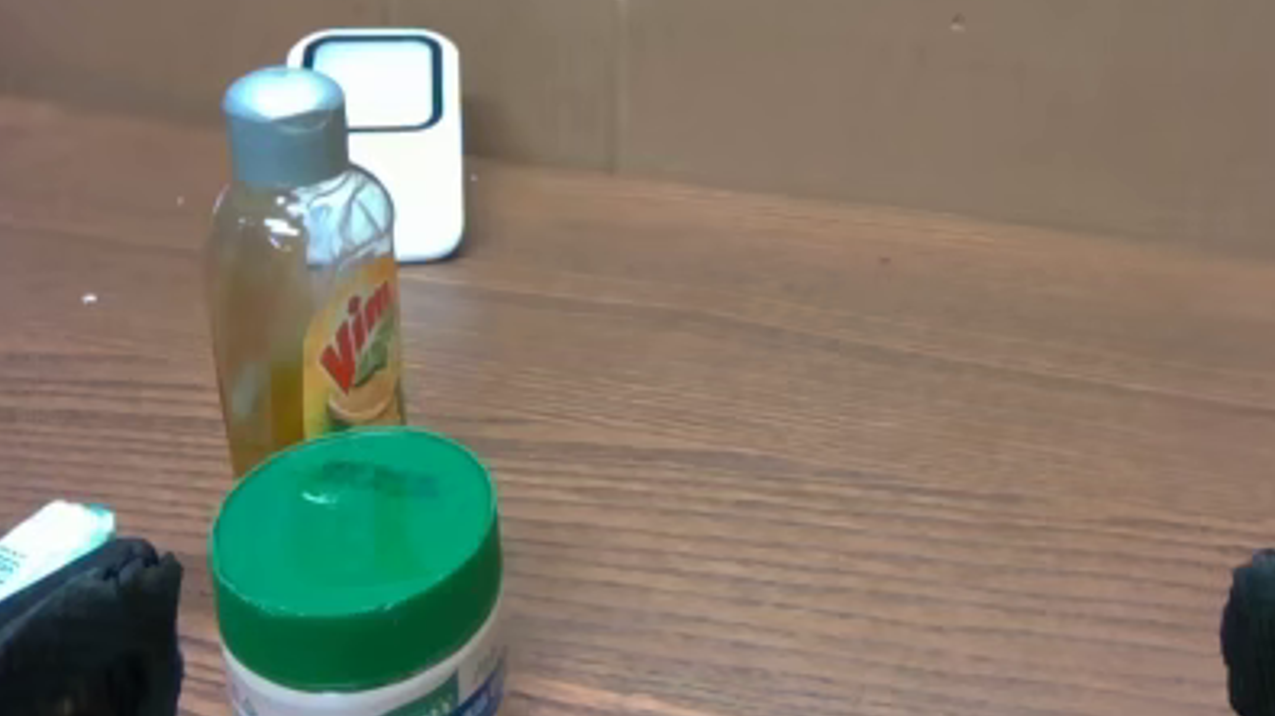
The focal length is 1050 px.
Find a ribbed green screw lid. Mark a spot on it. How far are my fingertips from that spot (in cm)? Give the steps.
Where the fingertips would meet: at (724, 599), depth: about 9.5 cm
Ribbed green screw lid: at (359, 520), depth: about 24.6 cm
Forward = object depth - fingertip depth = 24.6 - 9.5 = 15.1 cm
Right of the fingertips: about -8.6 cm
Down from the fingertips: about 3.7 cm
Straight-line distance = sqrt(forward^2 + right^2 + down^2) = sqrt(15.1^2 + (-8.6)^2 + 3.7^2) = 17.8 cm
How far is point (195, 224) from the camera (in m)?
0.56
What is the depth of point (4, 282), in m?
0.49
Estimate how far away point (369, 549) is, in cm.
23.9
